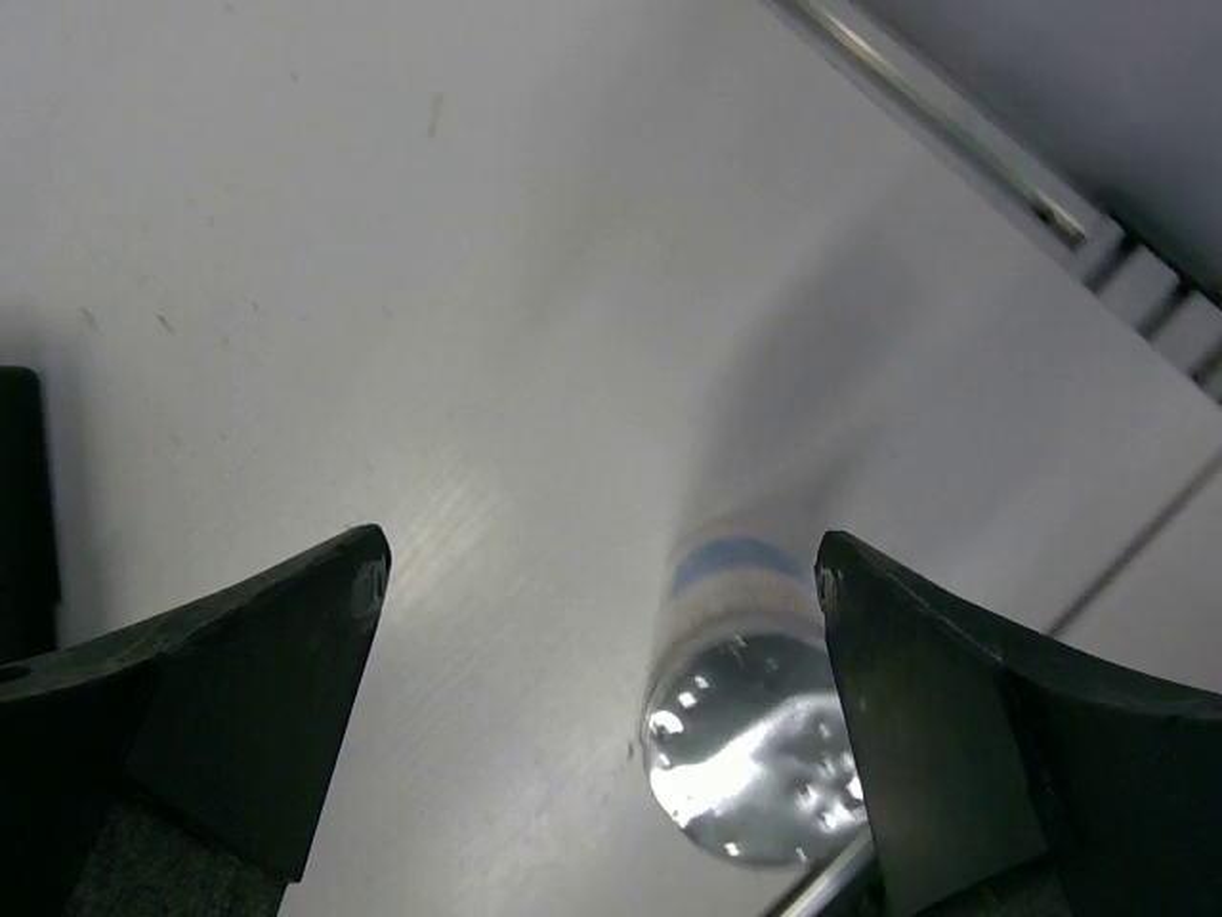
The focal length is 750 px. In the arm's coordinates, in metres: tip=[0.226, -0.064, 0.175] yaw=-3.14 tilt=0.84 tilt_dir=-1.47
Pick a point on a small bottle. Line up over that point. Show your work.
Small bottle: pixel (745, 736)
Spot straight below the gripper: (662, 480)
Error right in the picture ≈ 0.030 m
Error up in the picture ≈ -0.047 m
Picture right, in the arm's axes = (cos(yaw), sin(yaw)) = (cos(-3.14), sin(-3.14)) = (-1.000, -0.002)
Picture up, in the arm's axes = (-sin(yaw), cos(yaw)) = (0.002, -1.000)
Move = error right × picture right + error up × picture up = 0.030 × (-1.000, -0.002) + (-0.047) × (0.002, -1.000) = (-0.030, 0.047) m
New position = tip + move = (0.226, -0.064) + (-0.030, 0.047) = (0.196, -0.017) m
Length of the move = √((-0.030)² + 0.047²) = 0.056 m
Lined up already (within 0.02 m)? 0.056 ≥ 0.02, so no
